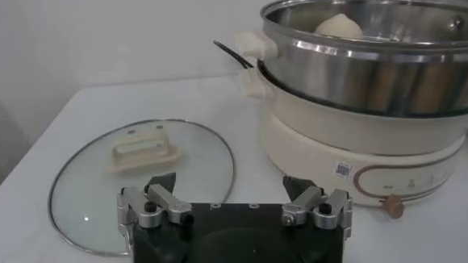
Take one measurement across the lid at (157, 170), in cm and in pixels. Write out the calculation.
Real size: about 27.8 cm
Edge pixels: (55, 227), (220, 136)
Size in pixels = sqrt((220 - 55)^2 + (227 - 136)^2) = 188 px
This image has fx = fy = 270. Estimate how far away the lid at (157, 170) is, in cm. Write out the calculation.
Depth = focal length * real size / size in pixels = 270 * 27.8 / 188 = 39.9 cm
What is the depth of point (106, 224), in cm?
33.7
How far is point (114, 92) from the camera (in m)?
0.655
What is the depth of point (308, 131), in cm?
31.9
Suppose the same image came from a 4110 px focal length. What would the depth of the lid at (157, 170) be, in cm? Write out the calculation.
Depth = focal length * real size / size in pixels = 4110 * 27.8 / 188 = 607.8 cm
